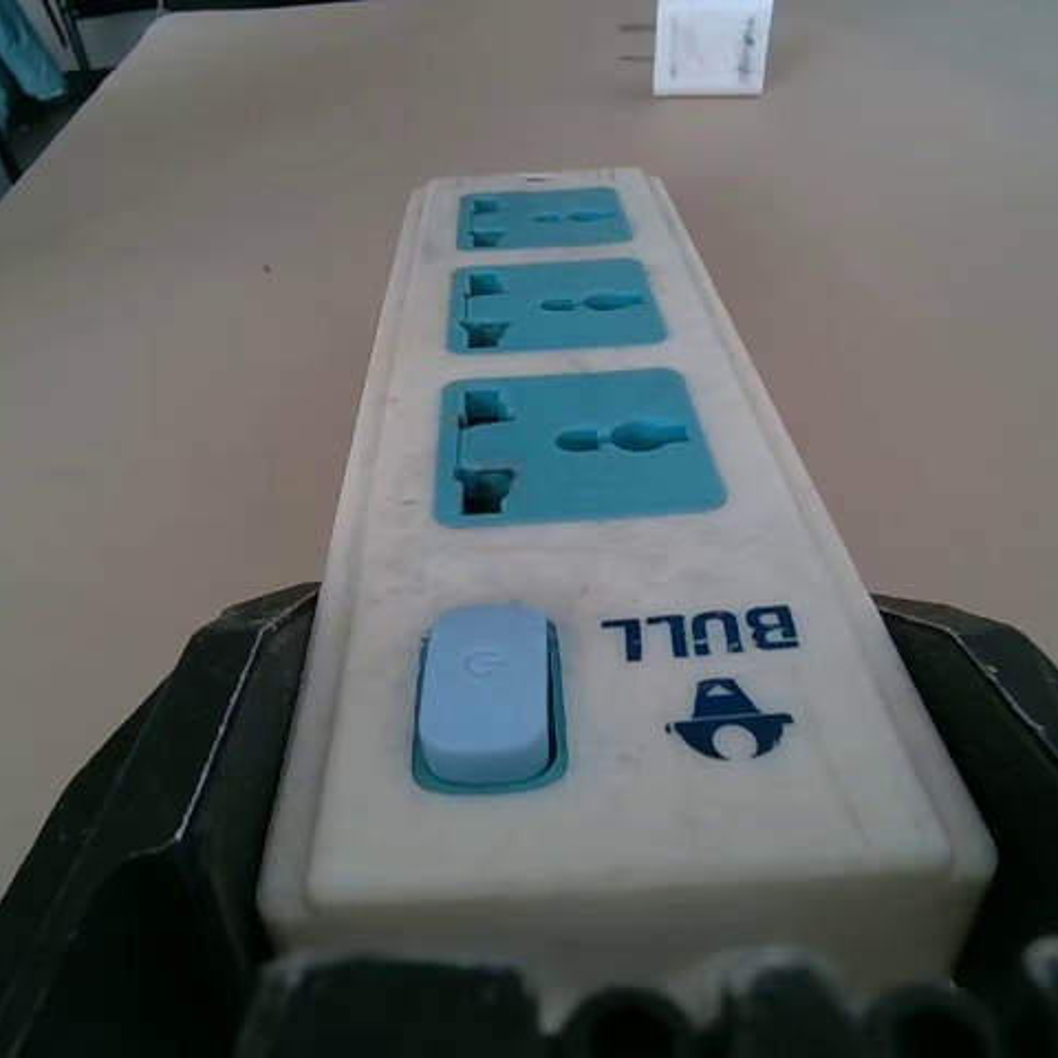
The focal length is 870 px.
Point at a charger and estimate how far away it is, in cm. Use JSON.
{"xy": [710, 47], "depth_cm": 34.4}
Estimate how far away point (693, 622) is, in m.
0.082
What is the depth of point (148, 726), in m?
0.065
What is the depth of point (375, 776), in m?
0.070
